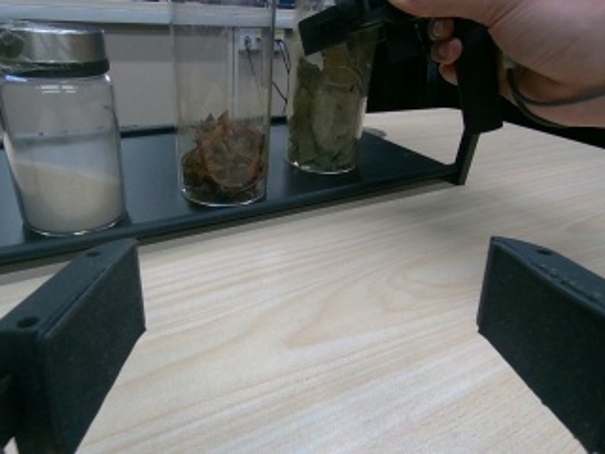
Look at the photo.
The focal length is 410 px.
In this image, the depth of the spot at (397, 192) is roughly 347mm.
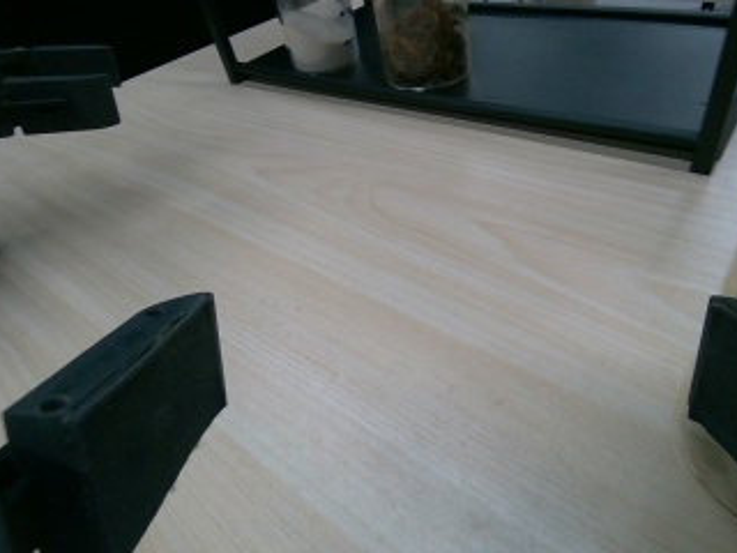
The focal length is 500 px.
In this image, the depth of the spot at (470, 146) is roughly 307mm.
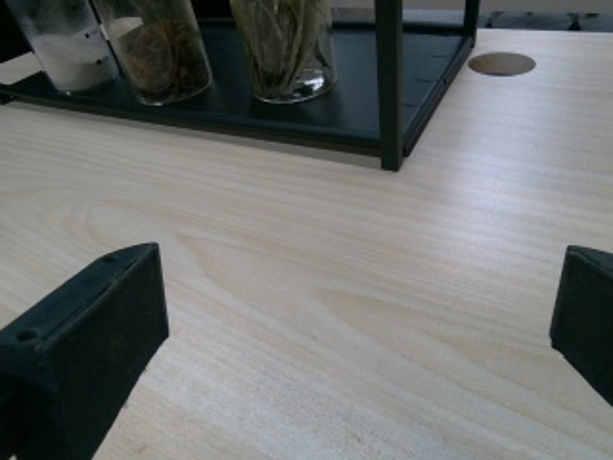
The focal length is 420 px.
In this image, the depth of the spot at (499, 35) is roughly 372mm.
